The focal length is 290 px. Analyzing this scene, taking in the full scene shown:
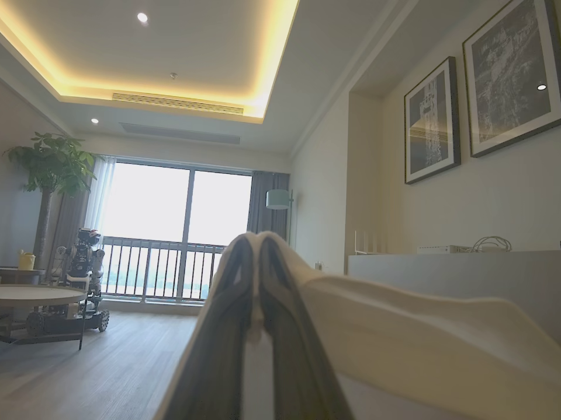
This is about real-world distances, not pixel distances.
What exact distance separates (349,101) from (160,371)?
2.268m

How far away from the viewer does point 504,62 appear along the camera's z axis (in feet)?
3.946

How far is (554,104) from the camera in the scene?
100.0 cm

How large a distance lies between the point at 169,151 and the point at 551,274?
3.463 metres

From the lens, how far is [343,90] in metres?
2.308

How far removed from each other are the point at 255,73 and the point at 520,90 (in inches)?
75.21

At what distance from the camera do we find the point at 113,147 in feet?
10.758

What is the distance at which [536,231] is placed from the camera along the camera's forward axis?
1.048 metres

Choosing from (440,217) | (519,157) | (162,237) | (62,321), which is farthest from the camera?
(162,237)

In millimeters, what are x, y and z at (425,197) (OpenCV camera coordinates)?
(786, -71, 1641)

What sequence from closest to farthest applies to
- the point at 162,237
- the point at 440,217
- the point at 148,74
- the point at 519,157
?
the point at 519,157 < the point at 440,217 < the point at 148,74 < the point at 162,237

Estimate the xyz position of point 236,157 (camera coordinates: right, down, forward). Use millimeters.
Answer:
(-554, -671, 3573)

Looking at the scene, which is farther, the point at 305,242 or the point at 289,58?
the point at 305,242

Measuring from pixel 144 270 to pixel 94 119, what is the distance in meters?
1.856

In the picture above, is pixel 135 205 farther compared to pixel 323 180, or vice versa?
pixel 135 205

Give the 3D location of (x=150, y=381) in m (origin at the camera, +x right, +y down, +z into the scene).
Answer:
(-0.751, 1.000, 1.601)

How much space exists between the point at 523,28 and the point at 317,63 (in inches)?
53.54

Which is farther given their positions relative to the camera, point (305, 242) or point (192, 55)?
point (305, 242)

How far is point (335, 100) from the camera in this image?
247.4 centimetres

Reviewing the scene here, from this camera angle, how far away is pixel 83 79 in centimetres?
256.4

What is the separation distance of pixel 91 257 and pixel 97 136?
70.59 inches

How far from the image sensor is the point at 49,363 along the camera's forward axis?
1645 millimetres

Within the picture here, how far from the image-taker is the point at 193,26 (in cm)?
200.4
